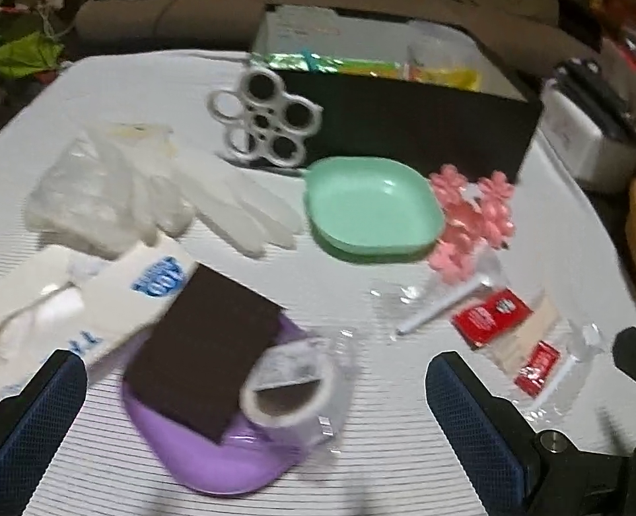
In terms of distance to the camera, between the mint-green square plate seen at [371, 208] and the flat white glove box seen at [41, 326] the larger belongs to the mint-green square plate.
Measured from the camera, the dark brown rectangular sponge block seen at [209, 346] is nine inches away.
From where the picture was taken, the surface at [100, 196] is about twelve inches away.
The black rectangular container seen at [424, 122] is at a depth of fifteen inches.
The estimated depth of the purple plastic dish seen at [219, 465] from the camera is eight inches.
Taking depth into account, the black rectangular container seen at [424, 122] and the purple plastic dish seen at [219, 465] are fourteen inches apart.
